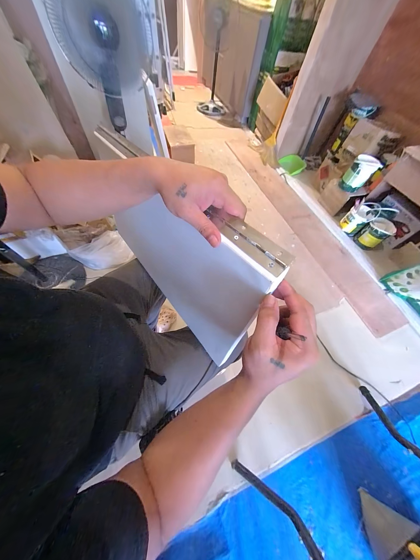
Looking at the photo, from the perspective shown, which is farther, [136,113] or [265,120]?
[265,120]

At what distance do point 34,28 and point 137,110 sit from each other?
494 mm

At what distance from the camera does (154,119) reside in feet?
4.50

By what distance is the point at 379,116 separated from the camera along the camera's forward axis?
5.019 feet

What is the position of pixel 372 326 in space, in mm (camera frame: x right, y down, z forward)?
(1042, 295, 1161)

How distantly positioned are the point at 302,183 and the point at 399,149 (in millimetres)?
700

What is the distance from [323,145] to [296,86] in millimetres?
613

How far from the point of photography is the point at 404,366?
1.10m

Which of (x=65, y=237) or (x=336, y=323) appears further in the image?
(x=336, y=323)

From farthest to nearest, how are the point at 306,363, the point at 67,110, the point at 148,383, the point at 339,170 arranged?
the point at 339,170 → the point at 67,110 → the point at 148,383 → the point at 306,363

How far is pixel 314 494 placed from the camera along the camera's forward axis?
2.548 ft

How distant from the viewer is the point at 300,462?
0.85m

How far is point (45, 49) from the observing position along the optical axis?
36.70 inches

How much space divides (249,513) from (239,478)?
0.324ft

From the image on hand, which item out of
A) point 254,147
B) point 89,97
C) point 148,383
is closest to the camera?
point 148,383

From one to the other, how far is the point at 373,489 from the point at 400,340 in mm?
822

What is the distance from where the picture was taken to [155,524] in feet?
0.71

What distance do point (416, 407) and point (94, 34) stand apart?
8.653 feet

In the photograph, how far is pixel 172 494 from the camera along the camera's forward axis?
0.23 meters

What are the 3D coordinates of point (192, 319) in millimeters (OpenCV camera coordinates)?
(-45, 103, 477)

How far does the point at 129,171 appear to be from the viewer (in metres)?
0.27

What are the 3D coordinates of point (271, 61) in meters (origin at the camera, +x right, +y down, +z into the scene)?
(0.618, -2.195, 1.820)

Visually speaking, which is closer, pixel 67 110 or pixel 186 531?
pixel 186 531
